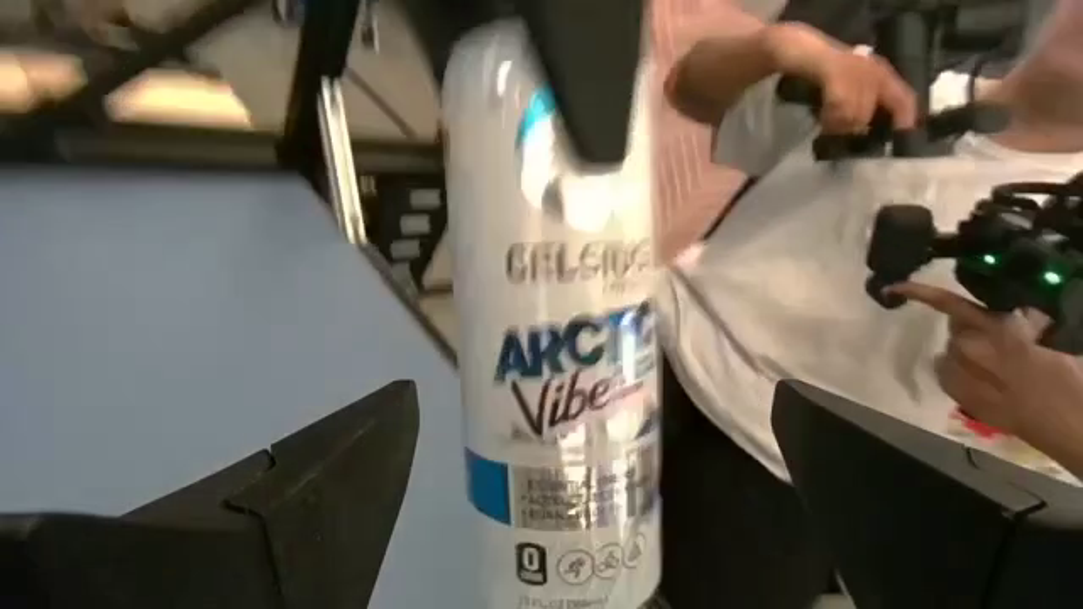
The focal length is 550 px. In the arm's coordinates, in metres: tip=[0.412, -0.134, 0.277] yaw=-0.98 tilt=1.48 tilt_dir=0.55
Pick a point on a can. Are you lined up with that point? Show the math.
Can: pixel (567, 354)
Going straight down, the gripper lands at: (596, 405)
Offset right in the image: about -0.010 m
Offset up in the image: about 0.001 m
Image right, in the arm's axes = (cos(yaw), sin(yaw)) = (cos(-0.98), sin(-0.98)) = (0.557, -0.830)
Image up, in the arm's axes = (-sin(yaw), cos(yaw)) = (0.830, 0.557)
Move = offset right * image right + offset up * image up = -0.010 * (0.557, -0.830) + 0.001 * (0.830, 0.557) = (-0.005, 0.009) m
Target = tip + move = (0.412, -0.134) + (-0.005, 0.009) = (0.407, -0.125) m
Length of the move = sqrt((-0.005)^2 + 0.009^2) = 0.010 m
Lined up (within 0.02 m)? 0.010 < 0.02, so yes
